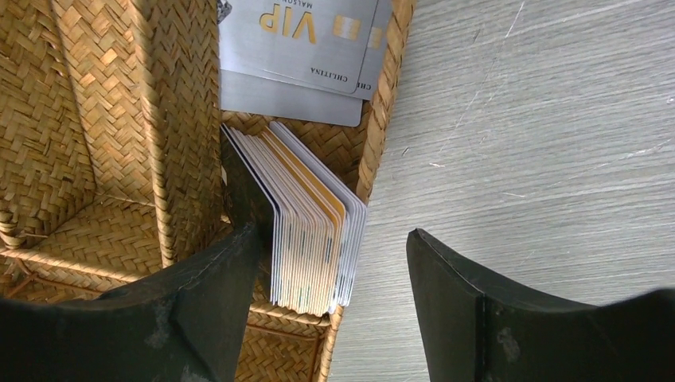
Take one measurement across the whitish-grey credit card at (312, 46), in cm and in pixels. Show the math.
Real size: about 7.0 cm
Edges: (220, 46), (366, 46)
Size in the image = 366 - 220 = 146 px
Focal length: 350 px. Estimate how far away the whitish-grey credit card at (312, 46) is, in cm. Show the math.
Distance = focal length * real size / size in the image = 350 * 7.0 / 146 = 16.8 cm
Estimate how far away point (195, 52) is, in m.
0.147
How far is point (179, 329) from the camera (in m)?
0.074
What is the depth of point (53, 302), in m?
0.264
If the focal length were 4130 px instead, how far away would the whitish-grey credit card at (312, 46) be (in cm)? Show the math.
Distance = focal length * real size / size in the image = 4130 * 7.0 / 146 = 198.0 cm
